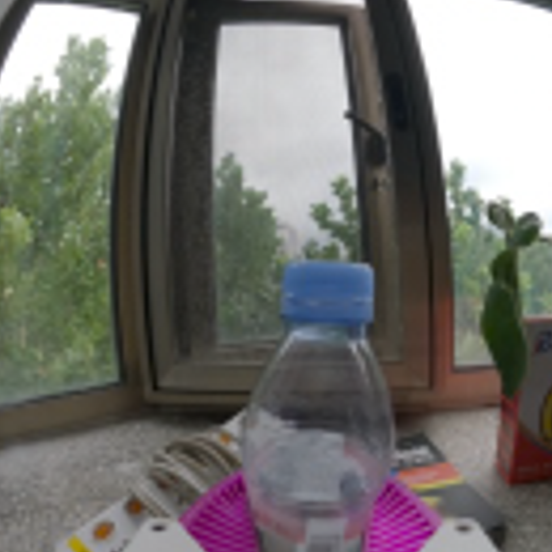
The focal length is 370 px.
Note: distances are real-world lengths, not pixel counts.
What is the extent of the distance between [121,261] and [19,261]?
0.794 ft

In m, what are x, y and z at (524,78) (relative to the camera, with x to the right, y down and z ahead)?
(0.581, -0.517, 0.655)

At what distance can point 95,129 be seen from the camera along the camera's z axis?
77.4 cm

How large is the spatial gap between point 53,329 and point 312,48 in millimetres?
884

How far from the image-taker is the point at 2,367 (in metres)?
0.597

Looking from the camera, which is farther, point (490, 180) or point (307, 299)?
point (490, 180)

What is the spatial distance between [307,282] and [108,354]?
2.593 ft

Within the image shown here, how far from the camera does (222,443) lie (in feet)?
1.078

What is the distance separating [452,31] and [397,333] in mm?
768

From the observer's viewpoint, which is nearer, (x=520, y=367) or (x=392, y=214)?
(x=520, y=367)

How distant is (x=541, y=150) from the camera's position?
64.7cm

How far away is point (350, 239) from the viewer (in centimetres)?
75.4

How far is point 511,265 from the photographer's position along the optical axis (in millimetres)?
312

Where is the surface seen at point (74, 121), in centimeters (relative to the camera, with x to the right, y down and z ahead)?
(-48.8, -38.7, 73.5)

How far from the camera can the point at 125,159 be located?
2.599ft

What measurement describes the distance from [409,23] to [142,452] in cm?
95.9

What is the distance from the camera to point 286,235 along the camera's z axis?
776 millimetres

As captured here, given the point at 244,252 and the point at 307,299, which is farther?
the point at 244,252

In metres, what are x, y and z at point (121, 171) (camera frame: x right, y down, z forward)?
(-0.363, -0.251, 0.792)

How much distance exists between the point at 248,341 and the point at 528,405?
56.3cm

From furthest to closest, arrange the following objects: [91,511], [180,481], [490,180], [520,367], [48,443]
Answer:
[490,180]
[48,443]
[91,511]
[520,367]
[180,481]

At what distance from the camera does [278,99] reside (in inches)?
31.70

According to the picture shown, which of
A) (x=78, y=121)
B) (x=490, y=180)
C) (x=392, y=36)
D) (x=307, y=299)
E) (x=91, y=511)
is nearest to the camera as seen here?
(x=307, y=299)
